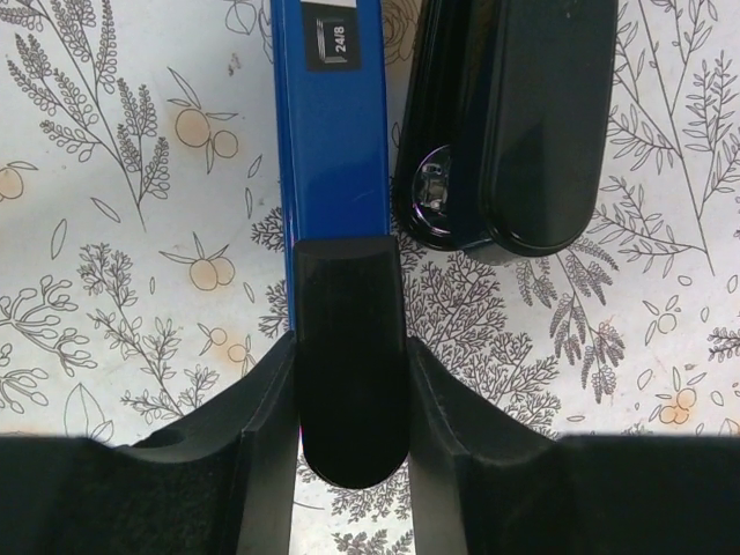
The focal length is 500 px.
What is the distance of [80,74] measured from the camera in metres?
0.15

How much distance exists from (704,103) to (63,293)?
0.23 m

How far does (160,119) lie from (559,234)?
0.400ft

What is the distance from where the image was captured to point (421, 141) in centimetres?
15.6

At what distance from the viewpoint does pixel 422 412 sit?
0.10m

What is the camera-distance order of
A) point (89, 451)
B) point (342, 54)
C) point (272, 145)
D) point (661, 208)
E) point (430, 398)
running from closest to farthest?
point (89, 451), point (430, 398), point (342, 54), point (272, 145), point (661, 208)

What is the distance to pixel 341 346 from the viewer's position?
120 mm

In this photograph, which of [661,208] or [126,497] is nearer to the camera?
[126,497]

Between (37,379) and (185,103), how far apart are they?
10.8cm

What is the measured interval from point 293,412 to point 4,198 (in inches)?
4.65

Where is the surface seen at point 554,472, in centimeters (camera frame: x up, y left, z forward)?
(-1.6, -1.5, 4.1)

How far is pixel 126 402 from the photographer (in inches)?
6.92

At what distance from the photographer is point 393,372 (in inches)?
4.78

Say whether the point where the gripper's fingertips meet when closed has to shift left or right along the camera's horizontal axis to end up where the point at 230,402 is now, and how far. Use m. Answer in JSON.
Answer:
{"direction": "left", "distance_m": 0.022}

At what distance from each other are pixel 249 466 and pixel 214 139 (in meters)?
0.12

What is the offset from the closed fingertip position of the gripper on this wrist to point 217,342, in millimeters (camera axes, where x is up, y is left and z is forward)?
(-3, 50, 25)

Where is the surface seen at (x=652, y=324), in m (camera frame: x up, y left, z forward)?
(-0.018, -0.110, 0.193)

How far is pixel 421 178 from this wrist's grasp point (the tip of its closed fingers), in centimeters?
5.7

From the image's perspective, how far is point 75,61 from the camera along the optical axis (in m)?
0.15

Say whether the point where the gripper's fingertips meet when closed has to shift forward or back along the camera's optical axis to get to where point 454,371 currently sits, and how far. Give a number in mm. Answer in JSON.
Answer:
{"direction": "forward", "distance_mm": 39}

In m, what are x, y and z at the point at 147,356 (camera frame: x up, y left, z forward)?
(-0.028, 0.078, 0.172)

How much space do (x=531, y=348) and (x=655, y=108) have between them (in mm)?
95

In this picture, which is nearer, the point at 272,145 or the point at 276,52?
the point at 276,52

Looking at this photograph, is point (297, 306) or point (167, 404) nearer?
point (297, 306)

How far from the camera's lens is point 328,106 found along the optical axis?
11.8 cm

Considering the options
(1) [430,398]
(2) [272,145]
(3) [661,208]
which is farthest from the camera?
(3) [661,208]

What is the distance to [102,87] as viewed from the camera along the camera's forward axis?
0.488 feet
